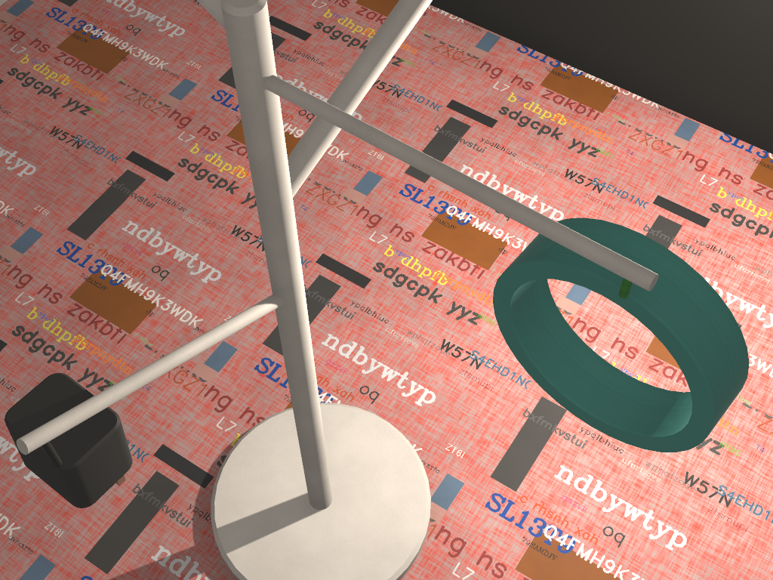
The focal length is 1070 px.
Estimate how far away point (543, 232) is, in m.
0.344
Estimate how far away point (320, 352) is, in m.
0.823
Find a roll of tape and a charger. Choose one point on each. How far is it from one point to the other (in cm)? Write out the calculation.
Roll of tape: pixel (660, 309), depth ≈ 34.2 cm
Charger: pixel (78, 448), depth ≈ 44.0 cm
Offset in the image plane ≈ 22.3 cm
Depth offset = 44.0 − 34.2 = 9.8 cm
Straight-line distance = √(offset in the image plane² + depth offset²) = √(22.3² + 9.8²) = 24.4 cm
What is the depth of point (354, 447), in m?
0.763
